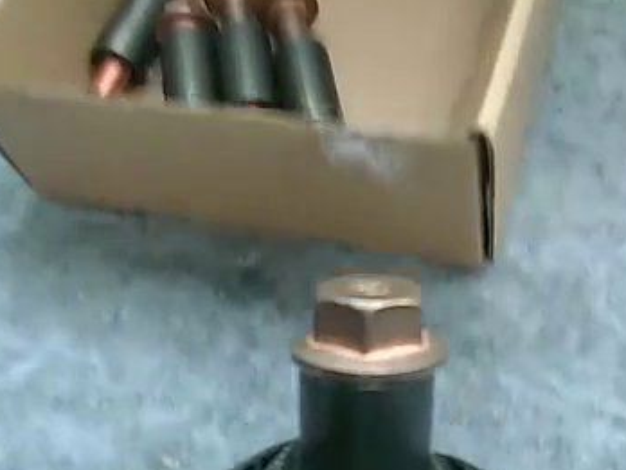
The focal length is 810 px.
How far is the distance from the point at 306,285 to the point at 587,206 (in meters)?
0.08

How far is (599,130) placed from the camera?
24.3 cm

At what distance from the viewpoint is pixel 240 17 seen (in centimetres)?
27.6

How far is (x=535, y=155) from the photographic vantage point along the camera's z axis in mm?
243

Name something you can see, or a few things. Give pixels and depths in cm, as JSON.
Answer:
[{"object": "copper bolt", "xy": [366, 319], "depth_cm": 9.9}, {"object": "black sleeve", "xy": [362, 452], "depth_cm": 10.2}]

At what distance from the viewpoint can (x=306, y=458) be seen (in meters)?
0.11

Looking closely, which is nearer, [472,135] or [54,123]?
[472,135]

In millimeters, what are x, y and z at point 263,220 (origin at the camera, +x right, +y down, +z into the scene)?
(-14, -4, 242)

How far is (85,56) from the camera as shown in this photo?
11.31 inches

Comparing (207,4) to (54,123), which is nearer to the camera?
(54,123)

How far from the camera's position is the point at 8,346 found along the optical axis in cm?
24.5

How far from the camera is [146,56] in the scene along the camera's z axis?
0.29 metres

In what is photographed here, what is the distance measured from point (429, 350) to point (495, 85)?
0.335ft

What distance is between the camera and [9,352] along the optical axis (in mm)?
244

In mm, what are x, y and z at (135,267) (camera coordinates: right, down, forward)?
(-53, 10, 251)

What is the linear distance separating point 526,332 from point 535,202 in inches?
1.68

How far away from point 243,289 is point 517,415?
8.7cm

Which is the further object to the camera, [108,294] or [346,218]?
[108,294]
